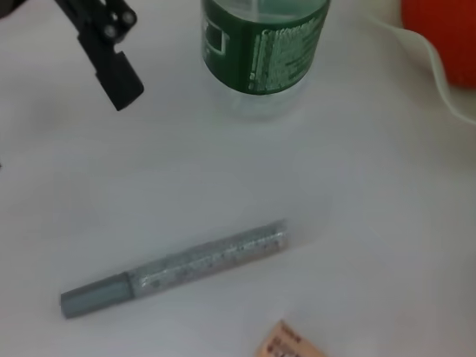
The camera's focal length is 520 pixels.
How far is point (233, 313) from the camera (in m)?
0.252
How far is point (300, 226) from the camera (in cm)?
27.0
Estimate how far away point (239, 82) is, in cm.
25.8
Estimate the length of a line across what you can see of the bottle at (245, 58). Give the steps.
Actual size ≈ 5.4 cm
Edges: (203, 58), (313, 58)
Size in pixels = 313 − 203 = 110 px
